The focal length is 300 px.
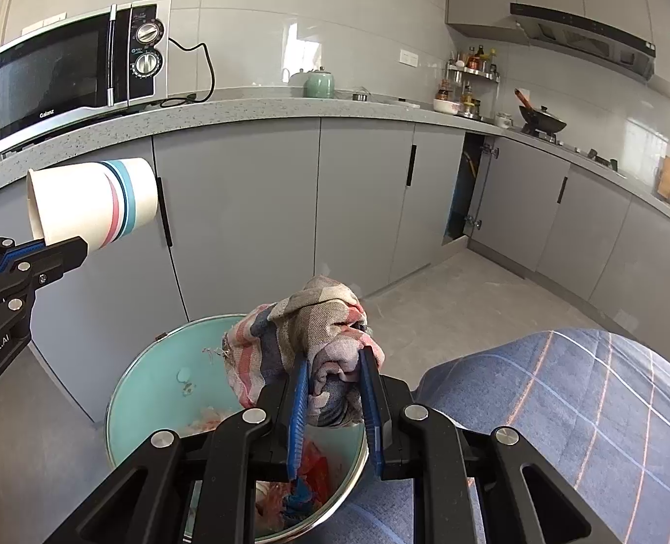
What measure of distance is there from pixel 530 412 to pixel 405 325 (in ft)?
3.25

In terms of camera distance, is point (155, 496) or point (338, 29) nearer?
point (155, 496)

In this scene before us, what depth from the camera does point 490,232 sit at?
1.62 meters

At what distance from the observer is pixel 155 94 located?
1.572 feet

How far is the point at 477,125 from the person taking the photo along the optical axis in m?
1.14

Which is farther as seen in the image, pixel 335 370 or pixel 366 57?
pixel 366 57

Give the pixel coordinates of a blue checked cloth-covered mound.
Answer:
(594,432)

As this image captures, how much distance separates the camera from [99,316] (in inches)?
19.84

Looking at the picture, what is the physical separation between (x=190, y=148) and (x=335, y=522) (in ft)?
1.97

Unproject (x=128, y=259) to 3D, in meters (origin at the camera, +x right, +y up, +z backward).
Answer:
(-0.417, 0.030, -0.509)

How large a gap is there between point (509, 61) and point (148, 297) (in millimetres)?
2463

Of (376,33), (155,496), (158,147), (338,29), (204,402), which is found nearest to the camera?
(155,496)

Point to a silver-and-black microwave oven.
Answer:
(74, 71)

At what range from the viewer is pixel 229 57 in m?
0.90

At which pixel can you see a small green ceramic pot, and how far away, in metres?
(319, 85), 1.099 metres

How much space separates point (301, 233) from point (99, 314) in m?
0.55

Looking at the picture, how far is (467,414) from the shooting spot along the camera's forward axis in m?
0.19

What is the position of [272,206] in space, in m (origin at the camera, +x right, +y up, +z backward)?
(-0.148, 0.157, -0.702)

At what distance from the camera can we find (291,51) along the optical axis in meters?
1.04

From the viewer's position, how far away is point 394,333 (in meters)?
1.13
